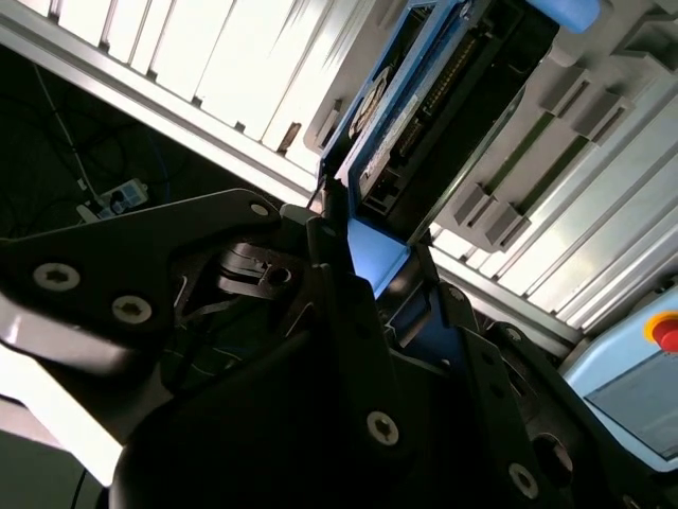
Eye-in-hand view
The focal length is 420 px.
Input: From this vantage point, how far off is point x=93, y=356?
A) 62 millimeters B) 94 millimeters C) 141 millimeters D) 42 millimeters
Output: A
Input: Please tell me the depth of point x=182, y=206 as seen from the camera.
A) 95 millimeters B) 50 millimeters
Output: A
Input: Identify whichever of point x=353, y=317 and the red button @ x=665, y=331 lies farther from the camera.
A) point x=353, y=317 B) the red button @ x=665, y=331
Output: B
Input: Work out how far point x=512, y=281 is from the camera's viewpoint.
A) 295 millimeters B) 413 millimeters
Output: B
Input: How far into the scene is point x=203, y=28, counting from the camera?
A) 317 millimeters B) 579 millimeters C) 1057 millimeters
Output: A
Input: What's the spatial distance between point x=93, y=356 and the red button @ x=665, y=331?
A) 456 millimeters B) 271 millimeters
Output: A
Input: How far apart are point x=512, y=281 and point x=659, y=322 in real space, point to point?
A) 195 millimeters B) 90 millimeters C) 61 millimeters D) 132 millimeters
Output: D
